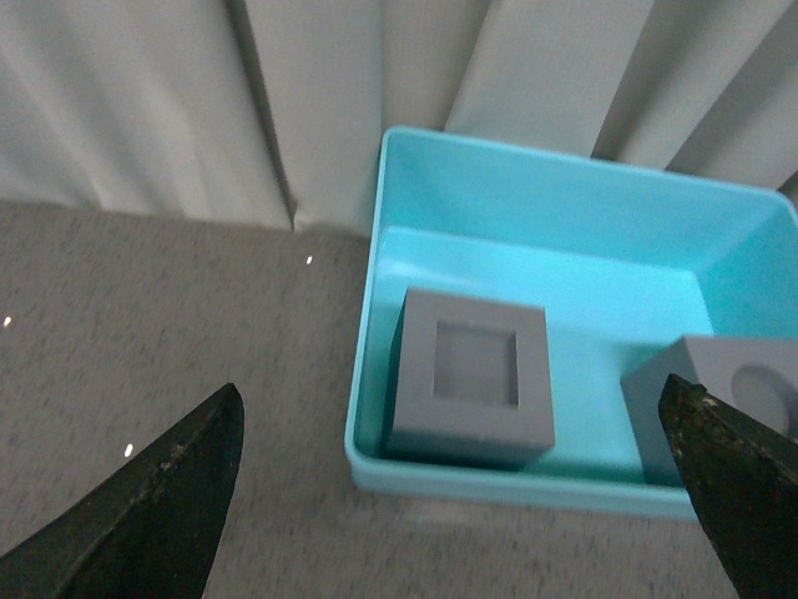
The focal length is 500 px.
Ignoring left-right and up-down, how far ahead of the fingers along the tool axis is the box at x=639, y=258? Roughly is fine. Answer: 33 centimeters
Lateral offset, tool tip to the box at x=639, y=258? Roughly is fine. Answer: right 21 centimeters
On which side, left or right, of the fingers is the square-recess cube at x=469, y=387? Answer: right
